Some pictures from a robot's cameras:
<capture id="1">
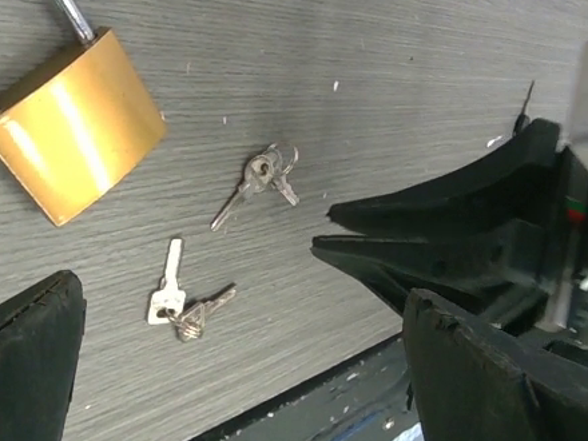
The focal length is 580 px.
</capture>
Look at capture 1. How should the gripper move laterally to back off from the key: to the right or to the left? right
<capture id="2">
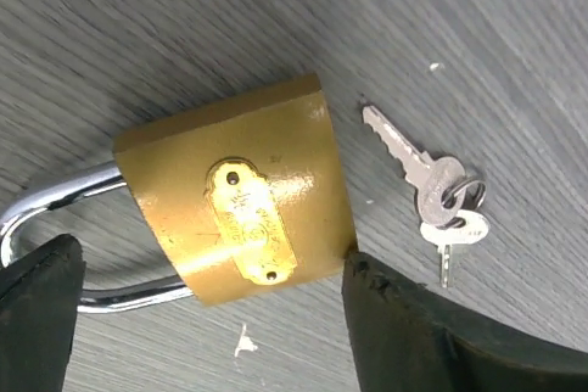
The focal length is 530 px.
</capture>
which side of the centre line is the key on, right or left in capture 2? right
